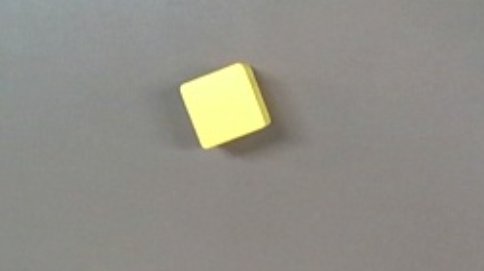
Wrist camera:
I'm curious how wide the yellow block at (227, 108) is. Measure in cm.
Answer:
5.4
